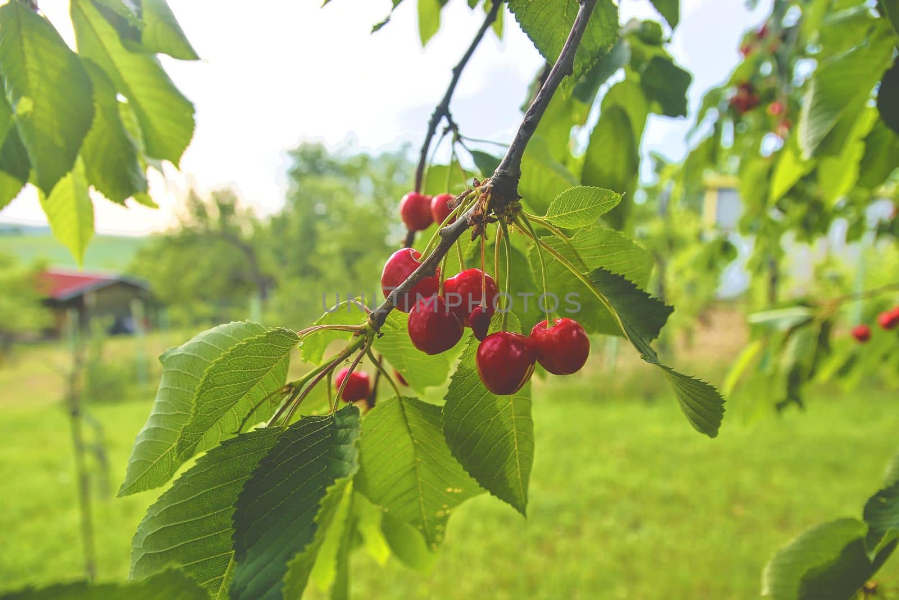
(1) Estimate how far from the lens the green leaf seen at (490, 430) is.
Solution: 26.2 centimetres
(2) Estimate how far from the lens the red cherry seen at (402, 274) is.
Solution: 25.4 centimetres
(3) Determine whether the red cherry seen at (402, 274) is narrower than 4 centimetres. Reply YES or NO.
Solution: YES
